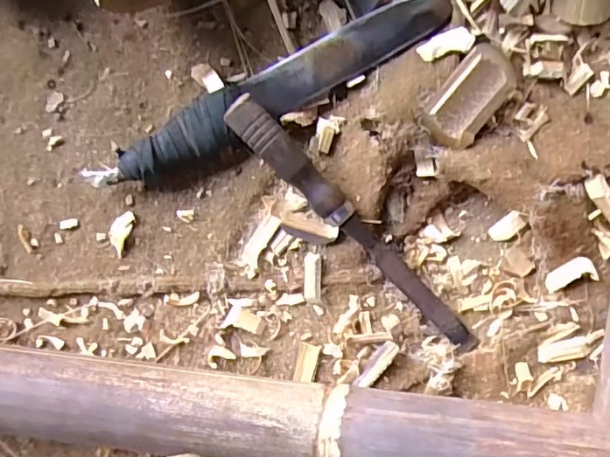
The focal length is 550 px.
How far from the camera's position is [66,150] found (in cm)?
44.0

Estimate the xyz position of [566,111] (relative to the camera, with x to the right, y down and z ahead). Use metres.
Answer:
(0.179, -0.080, 0.372)

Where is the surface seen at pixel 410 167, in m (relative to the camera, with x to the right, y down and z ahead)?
(0.076, -0.043, 0.394)

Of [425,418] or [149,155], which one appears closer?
[425,418]

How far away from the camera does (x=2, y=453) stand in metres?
0.464

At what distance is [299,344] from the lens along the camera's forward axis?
427 mm

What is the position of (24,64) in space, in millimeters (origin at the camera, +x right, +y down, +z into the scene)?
(-211, -124, 437)

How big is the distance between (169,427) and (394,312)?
17.9 cm

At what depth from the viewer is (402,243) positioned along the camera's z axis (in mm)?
408

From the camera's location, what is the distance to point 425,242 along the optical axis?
0.407 m

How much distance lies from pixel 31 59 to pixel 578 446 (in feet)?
1.559

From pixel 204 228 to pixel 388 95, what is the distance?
170mm

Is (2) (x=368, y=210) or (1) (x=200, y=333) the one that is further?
(1) (x=200, y=333)

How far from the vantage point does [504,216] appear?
1.300ft

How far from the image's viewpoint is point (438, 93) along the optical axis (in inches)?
14.38

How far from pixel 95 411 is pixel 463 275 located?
278mm

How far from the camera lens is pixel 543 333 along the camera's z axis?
395 mm

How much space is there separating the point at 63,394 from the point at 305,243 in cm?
19.9

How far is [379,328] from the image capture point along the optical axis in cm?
41.6

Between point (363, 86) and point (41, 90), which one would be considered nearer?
point (363, 86)

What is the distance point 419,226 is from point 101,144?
248 millimetres
